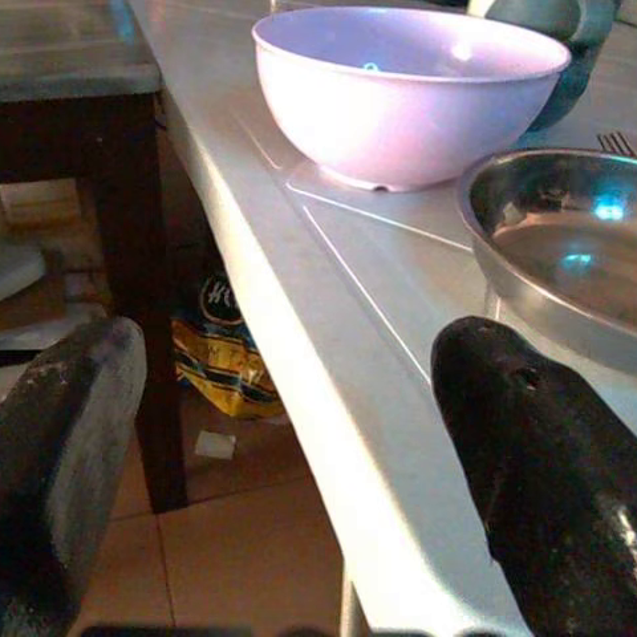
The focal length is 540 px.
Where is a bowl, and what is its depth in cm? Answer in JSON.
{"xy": [412, 86], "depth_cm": 21.3}
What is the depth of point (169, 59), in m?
0.427
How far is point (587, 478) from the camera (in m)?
0.061
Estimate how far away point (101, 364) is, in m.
0.078
